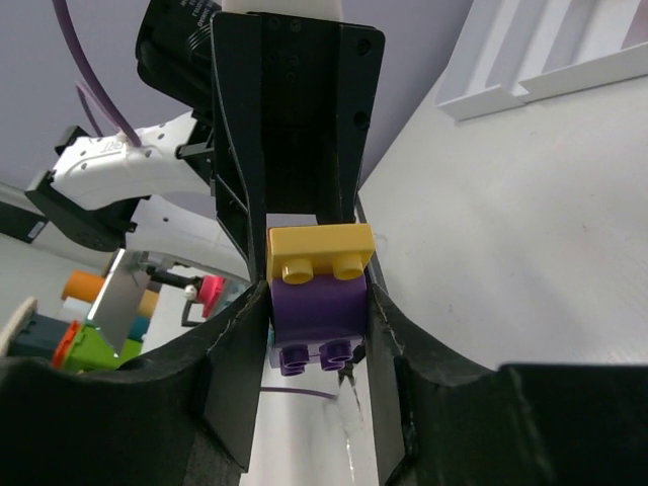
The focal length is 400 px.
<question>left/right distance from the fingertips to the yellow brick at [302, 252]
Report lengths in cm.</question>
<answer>0.3 centimeters left</answer>
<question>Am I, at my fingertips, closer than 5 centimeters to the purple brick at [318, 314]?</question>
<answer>yep</answer>
